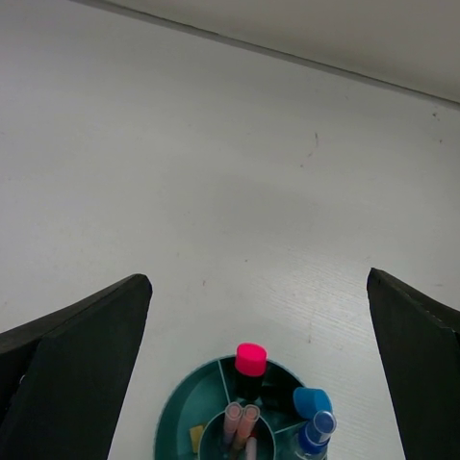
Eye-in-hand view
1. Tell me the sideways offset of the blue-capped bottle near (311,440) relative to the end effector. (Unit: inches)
1.4 in to the right.
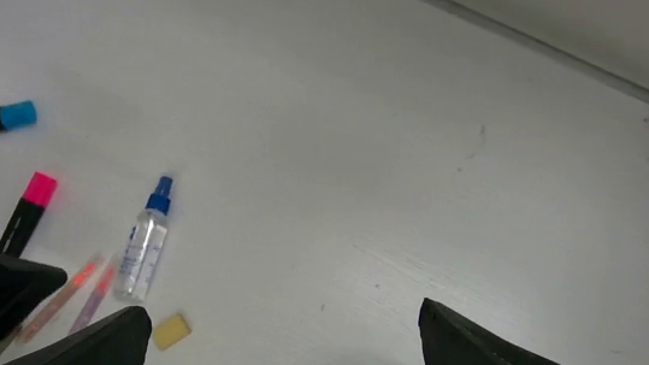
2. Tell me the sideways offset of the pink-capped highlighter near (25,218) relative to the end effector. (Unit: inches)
11.0 in to the left.
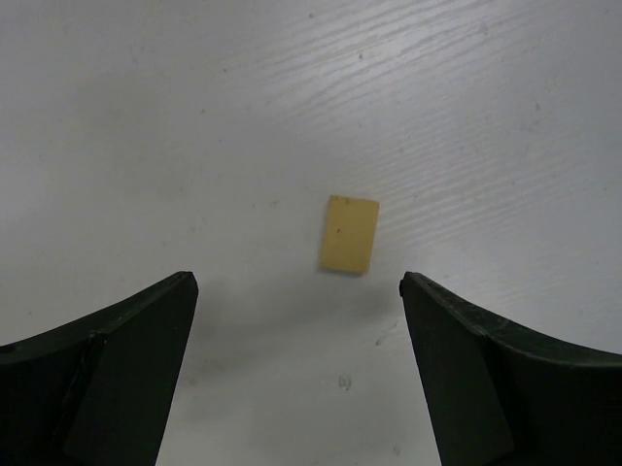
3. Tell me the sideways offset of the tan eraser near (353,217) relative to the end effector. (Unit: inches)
0.9 in to the right.
